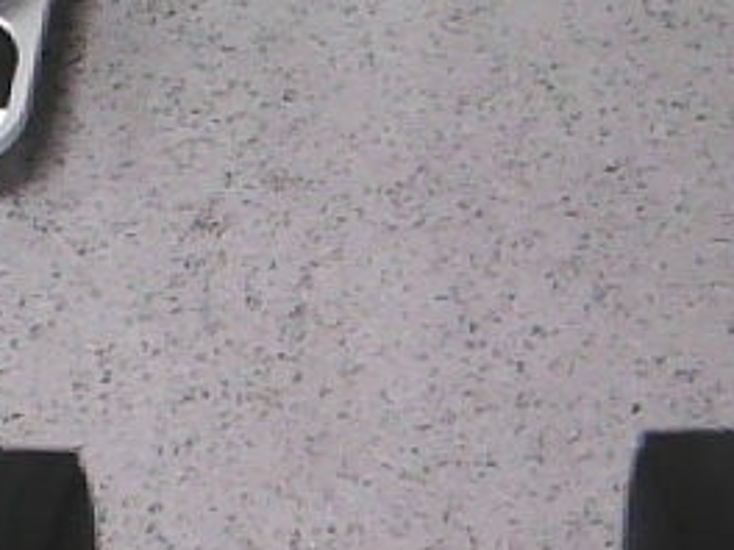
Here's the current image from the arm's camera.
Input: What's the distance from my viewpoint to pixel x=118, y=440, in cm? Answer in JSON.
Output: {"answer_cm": 31.2}
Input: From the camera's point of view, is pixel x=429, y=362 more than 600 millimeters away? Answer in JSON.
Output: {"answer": false}
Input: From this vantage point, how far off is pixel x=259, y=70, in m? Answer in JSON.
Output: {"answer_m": 0.374}
